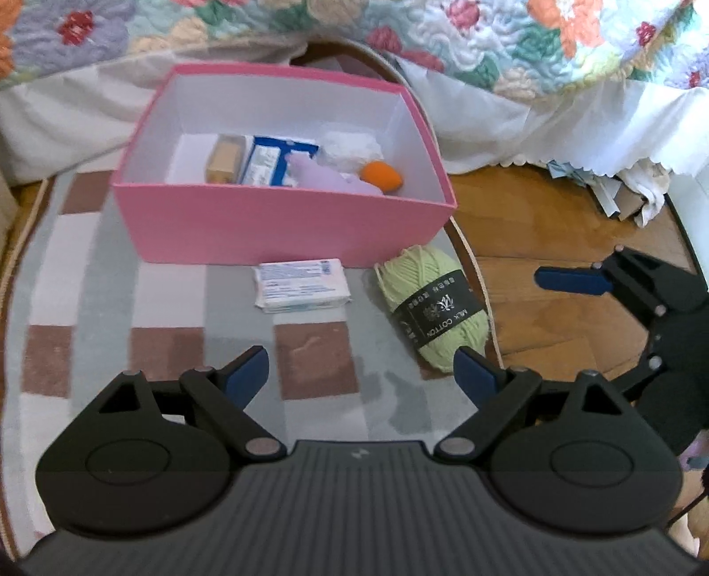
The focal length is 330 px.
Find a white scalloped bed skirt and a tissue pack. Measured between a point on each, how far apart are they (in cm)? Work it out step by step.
White scalloped bed skirt: pixel (576, 115), depth ≈ 46.1 cm
Tissue pack: pixel (301, 286), depth ≈ 28.9 cm
Gap in the image plane ≈ 54.4 cm
Depth gap = 46.1 − 28.9 = 17.2 cm
Straight-line distance = √(gap in the image plane² + depth gap²) = √(54.4² + 17.2²) = 57.1 cm
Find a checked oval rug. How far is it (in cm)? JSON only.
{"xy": [185, 346], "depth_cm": 25.0}
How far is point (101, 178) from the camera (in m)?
0.299
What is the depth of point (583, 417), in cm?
6.1
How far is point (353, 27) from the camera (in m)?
0.318
